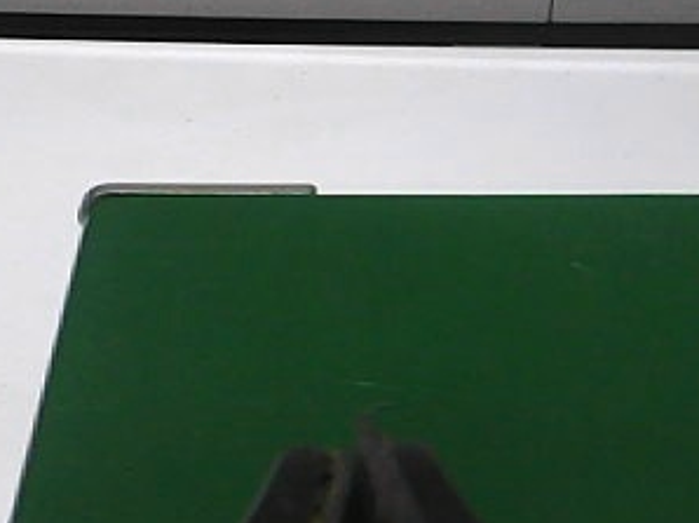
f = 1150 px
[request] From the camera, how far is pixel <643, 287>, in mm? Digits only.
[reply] 363
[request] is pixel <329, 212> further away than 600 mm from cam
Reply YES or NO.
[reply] NO
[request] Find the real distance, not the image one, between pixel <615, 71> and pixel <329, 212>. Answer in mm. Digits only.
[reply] 231
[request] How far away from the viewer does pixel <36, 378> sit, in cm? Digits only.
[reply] 42.4
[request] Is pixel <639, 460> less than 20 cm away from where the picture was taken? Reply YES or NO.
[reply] NO
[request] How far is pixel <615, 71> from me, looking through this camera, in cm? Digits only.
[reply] 55.8
